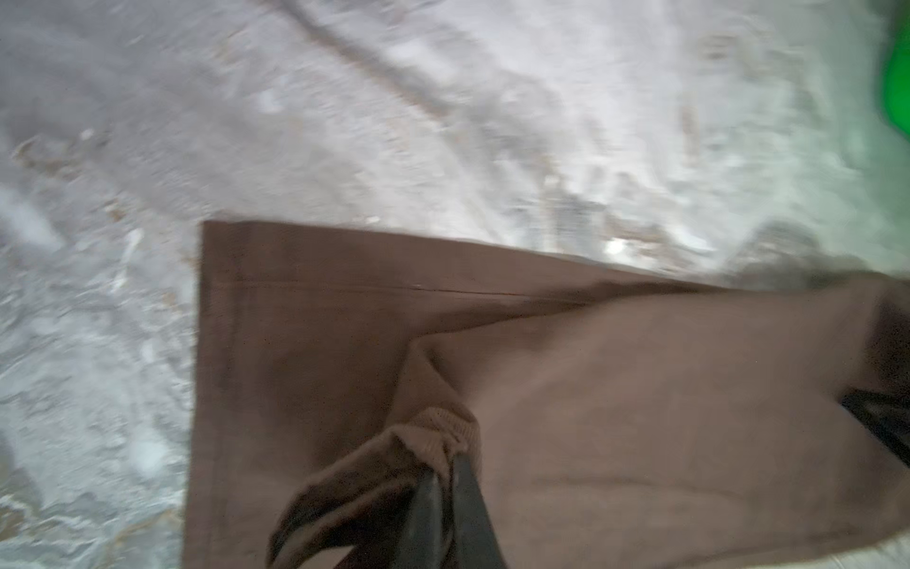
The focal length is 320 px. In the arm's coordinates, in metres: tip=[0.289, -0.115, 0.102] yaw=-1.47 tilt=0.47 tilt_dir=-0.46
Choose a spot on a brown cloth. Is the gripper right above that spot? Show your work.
Brown cloth: at (633, 399)
Going straight down, the gripper lands at: (400, 376)
Gap right in the image ≈ 0.155 m
Gap up in the image ≈ -0.026 m
Image right, in the arm's axes = (cos(yaw), sin(yaw)) = (cos(-1.47), sin(-1.47)) = (0.101, -0.995)
Image up, in the arm's axes = (-sin(yaw), cos(yaw)) = (0.995, 0.101)
Move = gap right × image right + gap up × image up = 0.155 × (0.101, -0.995) + (-0.026) × (0.995, 0.101) = (-0.010, -0.157) m
Target = tip + move = (0.289, -0.115) + (-0.010, -0.157) = (0.279, -0.272) m
Distance to move = √((-0.010)² + (-0.157)²) = 0.157 m
Lined up (within 0.02 m)? 0.157 ≥ 0.02, so no
